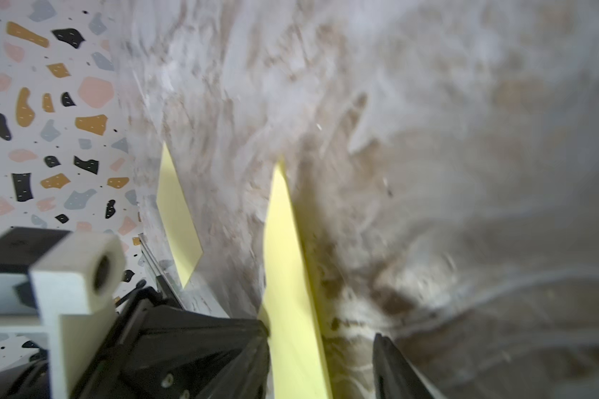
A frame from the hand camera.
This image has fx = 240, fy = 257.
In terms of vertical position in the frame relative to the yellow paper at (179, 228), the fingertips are further down.
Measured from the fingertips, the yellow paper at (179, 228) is 0.291 metres away.
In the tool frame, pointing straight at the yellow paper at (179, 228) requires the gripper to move down.
